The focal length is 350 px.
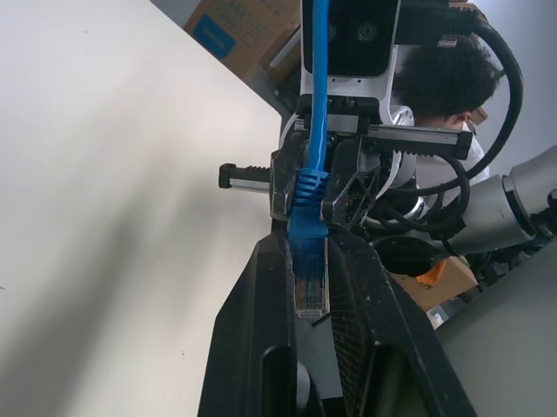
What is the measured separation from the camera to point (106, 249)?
0.738 ft

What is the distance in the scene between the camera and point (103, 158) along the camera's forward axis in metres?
0.271

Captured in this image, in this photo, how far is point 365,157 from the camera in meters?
0.144

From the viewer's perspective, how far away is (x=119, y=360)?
189 millimetres

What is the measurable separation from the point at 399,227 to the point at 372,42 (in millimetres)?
163

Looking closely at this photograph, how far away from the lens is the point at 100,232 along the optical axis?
230mm

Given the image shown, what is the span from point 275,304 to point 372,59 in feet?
0.415

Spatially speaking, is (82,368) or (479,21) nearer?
(479,21)

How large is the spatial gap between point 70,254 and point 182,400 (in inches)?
4.32

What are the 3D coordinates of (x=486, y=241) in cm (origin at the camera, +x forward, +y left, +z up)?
(29.1, -17.8, -2.7)

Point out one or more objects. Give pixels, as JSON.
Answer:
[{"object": "person", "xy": [439, 76]}]

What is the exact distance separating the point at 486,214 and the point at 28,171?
0.342 m

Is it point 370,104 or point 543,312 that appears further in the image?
point 543,312

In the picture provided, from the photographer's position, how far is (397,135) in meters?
0.149

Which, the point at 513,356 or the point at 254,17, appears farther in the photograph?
the point at 254,17

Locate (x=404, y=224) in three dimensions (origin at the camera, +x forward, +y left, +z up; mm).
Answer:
(263, -97, -11)

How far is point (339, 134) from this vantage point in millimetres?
154

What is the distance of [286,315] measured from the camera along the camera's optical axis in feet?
0.210
